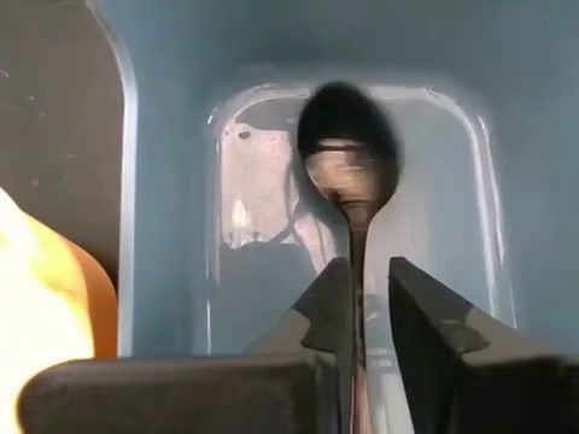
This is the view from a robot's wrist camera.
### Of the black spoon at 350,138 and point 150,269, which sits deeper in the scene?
black spoon at 350,138

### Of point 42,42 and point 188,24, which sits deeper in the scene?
point 42,42

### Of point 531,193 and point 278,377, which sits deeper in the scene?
point 531,193

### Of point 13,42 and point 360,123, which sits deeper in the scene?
point 13,42

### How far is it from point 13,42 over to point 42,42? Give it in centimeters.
0.9

